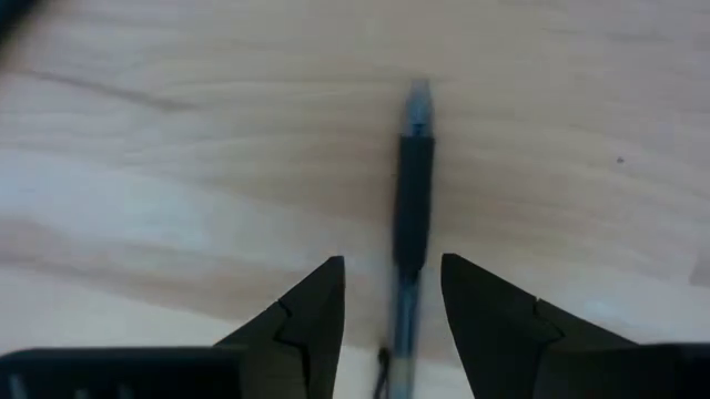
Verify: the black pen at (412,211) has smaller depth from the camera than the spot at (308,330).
No.
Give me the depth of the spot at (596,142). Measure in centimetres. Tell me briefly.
The spot at (596,142) appears at a camera distance of 10.9 centimetres.
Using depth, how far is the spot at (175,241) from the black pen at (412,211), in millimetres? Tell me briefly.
The 3D distance between the spot at (175,241) and the black pen at (412,211) comes to 82 millimetres.
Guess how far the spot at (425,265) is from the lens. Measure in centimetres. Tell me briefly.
Seen from the camera, the spot at (425,265) lies at a depth of 12.0 centimetres.
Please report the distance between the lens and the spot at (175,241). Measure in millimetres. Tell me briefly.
The camera is separated from the spot at (175,241) by 124 millimetres.
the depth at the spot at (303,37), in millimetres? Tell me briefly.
The spot at (303,37) has a depth from the camera of 109 millimetres.
